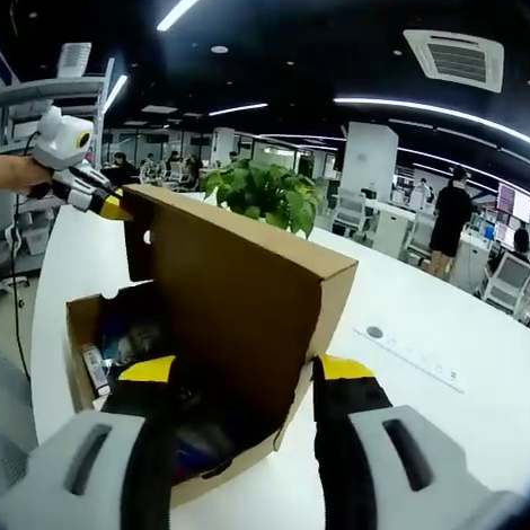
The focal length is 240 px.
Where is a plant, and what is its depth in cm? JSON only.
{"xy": [280, 196], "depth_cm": 64.4}
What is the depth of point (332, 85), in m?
3.020
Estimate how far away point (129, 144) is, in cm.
541.8
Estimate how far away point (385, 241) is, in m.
2.703
